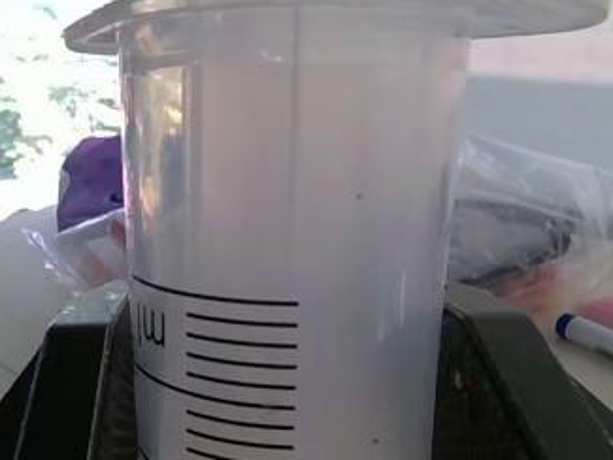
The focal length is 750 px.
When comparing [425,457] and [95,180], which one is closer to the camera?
[425,457]

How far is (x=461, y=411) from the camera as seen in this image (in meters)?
0.08

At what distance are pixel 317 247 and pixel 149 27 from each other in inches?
1.05

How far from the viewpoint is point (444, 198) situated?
8.0cm

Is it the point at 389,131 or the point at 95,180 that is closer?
the point at 389,131

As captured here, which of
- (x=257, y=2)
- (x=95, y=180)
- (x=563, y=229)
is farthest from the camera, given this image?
(x=95, y=180)

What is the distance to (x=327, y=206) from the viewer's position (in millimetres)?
71

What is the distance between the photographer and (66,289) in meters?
0.52

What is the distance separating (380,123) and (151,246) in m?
0.03

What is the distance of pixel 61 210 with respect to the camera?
0.60m

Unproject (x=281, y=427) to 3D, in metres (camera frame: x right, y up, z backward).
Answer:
(-0.002, -0.019, -0.073)

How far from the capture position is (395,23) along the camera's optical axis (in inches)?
2.74

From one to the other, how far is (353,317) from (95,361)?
0.03 metres

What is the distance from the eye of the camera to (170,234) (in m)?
0.07

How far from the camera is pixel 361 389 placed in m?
0.07

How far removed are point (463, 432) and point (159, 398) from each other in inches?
1.24

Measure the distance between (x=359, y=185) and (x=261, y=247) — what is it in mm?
11

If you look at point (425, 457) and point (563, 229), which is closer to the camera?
point (425, 457)

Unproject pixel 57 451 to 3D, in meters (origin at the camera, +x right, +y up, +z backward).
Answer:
(-0.022, -0.019, -0.062)

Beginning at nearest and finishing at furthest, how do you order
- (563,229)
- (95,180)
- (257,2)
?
(257,2)
(563,229)
(95,180)

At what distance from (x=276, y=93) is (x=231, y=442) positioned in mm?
34

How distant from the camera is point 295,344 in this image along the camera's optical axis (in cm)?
7.2

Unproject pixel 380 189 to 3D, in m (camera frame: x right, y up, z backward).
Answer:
(0.007, 0.004, -0.073)
